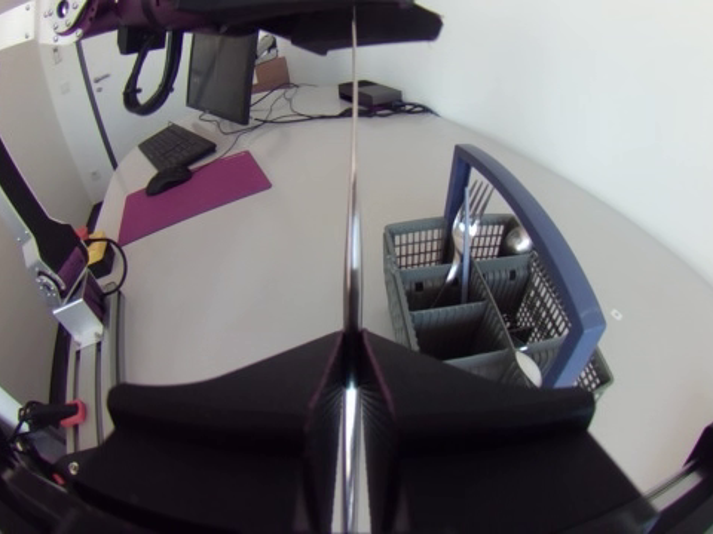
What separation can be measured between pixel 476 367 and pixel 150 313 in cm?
43.7

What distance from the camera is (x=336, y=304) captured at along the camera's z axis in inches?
16.78

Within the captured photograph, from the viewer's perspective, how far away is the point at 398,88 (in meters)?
1.047

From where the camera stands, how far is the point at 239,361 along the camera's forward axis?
0.369 meters

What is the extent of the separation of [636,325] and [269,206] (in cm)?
64.0

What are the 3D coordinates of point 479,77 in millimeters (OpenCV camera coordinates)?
(317, -484, 730)

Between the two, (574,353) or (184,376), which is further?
(184,376)

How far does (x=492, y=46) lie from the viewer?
644 millimetres

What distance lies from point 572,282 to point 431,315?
5.58 inches

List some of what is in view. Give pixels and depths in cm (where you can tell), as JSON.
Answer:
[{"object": "basket", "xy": [490, 297], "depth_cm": 26.3}, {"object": "knife", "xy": [351, 223]}]

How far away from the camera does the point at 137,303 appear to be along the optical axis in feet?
1.454

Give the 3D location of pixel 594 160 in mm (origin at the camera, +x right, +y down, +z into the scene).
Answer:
(498, -214, 550)

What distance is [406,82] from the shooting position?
999mm

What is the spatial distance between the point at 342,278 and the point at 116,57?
2529mm

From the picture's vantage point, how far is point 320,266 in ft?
1.576

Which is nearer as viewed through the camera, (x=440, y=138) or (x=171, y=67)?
(x=171, y=67)

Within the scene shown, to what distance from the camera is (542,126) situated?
635 mm

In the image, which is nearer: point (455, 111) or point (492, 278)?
point (492, 278)
